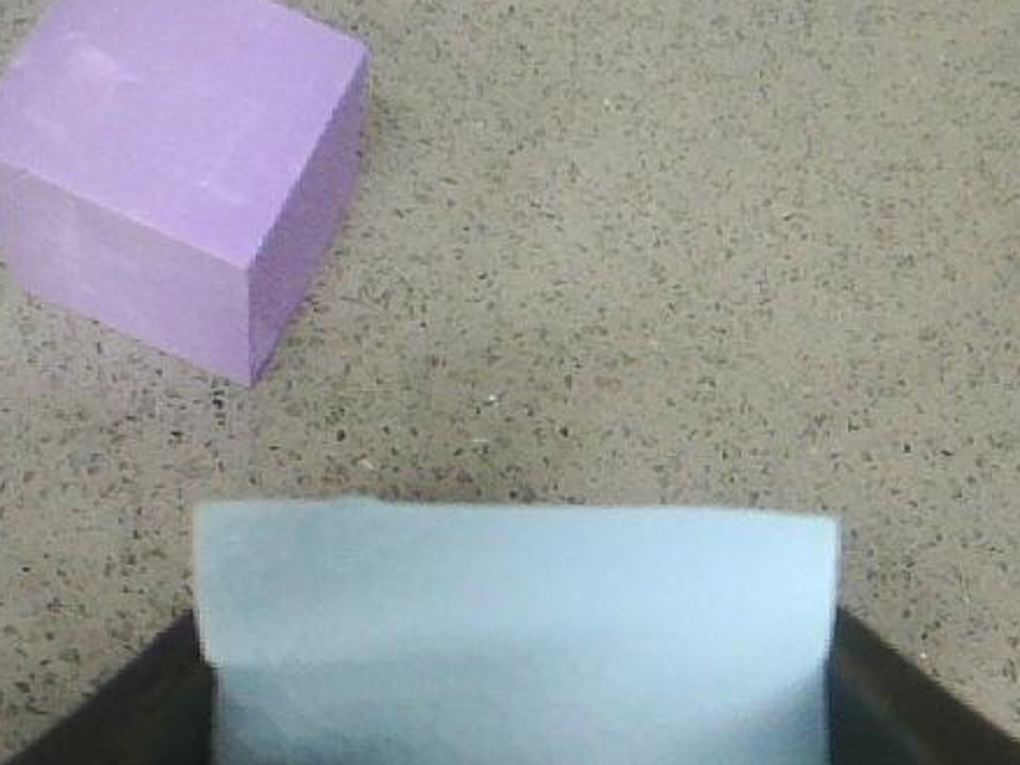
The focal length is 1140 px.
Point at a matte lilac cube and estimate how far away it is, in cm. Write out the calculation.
Position in the image: (161, 149)
Opposite edges: (0, 77), (334, 228)
Size in the image = sqrt((334 - 0)^2 + (228 - 77)^2) = 367 px
Actual size ≈ 7.8 cm
Depth = focal length * actual size / size in the image = 1140 * 7.8 / 367 = 24.2 cm
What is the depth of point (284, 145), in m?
0.23
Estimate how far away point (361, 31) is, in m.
0.31
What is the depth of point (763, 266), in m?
0.31
